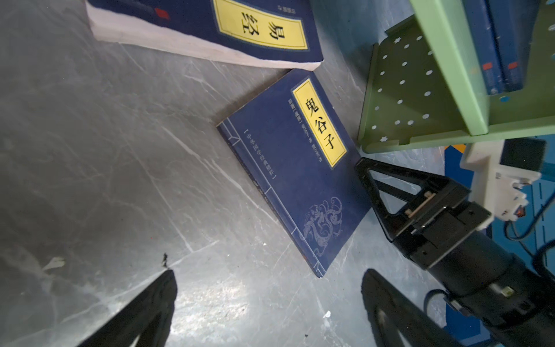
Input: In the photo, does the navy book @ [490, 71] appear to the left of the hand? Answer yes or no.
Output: no
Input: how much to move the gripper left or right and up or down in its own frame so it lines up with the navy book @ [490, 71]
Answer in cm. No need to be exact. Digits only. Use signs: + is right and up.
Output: 19, 8
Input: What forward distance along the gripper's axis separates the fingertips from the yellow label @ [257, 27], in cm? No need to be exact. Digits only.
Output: 15
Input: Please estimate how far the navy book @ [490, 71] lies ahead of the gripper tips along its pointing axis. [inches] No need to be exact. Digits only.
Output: 5
